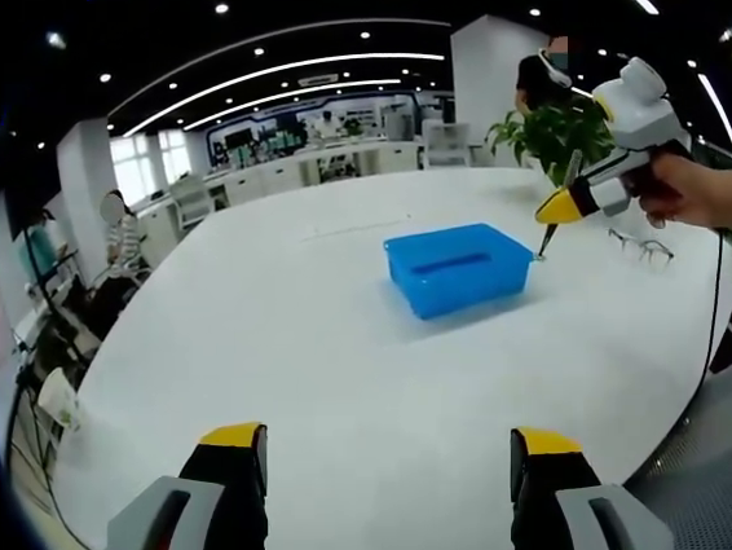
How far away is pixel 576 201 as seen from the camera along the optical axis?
7.03 inches

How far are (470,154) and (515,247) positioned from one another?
2785 millimetres

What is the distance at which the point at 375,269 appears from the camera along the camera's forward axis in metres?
0.407

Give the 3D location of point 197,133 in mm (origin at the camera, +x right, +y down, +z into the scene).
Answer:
(-3784, -3170, 4613)

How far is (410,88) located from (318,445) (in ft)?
19.485

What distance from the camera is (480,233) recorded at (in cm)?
38.8

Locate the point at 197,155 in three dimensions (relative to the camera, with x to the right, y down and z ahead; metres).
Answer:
(-3.765, -2.680, 4.790)

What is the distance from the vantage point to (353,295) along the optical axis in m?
0.357

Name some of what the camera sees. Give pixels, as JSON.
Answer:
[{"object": "tweezers", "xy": [546, 238]}]

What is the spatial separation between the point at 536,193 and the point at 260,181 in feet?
7.885

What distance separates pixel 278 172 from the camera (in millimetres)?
2432

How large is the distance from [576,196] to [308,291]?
342 millimetres

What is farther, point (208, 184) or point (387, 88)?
point (387, 88)

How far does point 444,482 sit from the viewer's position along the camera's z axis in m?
0.145

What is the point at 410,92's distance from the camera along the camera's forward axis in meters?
4.589

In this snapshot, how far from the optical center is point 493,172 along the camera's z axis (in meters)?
1.013

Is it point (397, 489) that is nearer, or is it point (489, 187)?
point (397, 489)

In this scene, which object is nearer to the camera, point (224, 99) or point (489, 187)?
point (489, 187)
